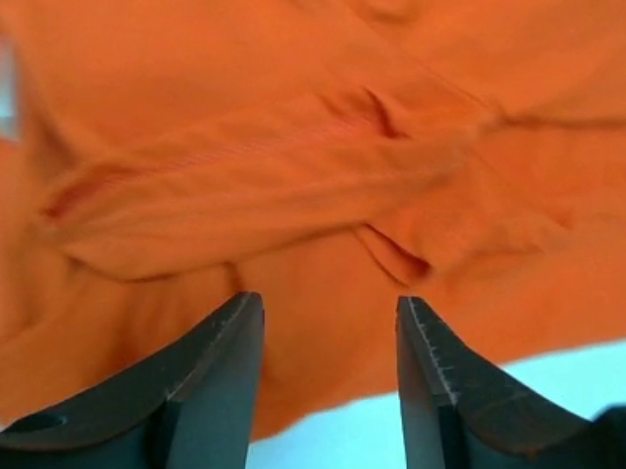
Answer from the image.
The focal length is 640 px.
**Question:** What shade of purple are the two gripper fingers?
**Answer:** They're not purple; they're dark grey or black.

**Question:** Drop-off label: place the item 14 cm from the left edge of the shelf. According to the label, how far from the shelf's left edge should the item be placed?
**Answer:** 14 cm

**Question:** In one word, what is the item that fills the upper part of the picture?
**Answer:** Cloth

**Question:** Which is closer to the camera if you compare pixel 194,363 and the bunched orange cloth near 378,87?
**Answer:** Pixel 194,363

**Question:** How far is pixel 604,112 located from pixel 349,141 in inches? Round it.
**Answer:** 5 inches

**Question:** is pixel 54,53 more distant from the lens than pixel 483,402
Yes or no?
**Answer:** Yes

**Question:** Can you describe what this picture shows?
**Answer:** Two dark gripper fingers are held open in front of a rumpled orange cloth lying on a pale bluish surface.

